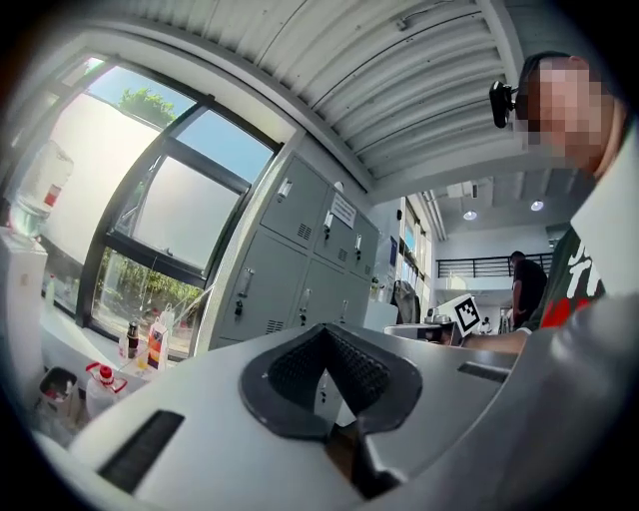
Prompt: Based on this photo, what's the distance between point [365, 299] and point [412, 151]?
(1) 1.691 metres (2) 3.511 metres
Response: 1

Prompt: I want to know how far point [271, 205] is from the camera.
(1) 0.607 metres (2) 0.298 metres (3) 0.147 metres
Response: 1

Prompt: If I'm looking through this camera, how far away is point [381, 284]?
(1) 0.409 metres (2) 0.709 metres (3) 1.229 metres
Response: 3

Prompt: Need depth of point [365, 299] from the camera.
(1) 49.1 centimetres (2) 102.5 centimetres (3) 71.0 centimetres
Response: 2

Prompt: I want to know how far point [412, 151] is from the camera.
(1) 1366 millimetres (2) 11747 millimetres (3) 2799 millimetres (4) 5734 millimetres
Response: 1

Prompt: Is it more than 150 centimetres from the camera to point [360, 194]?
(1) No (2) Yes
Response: 2

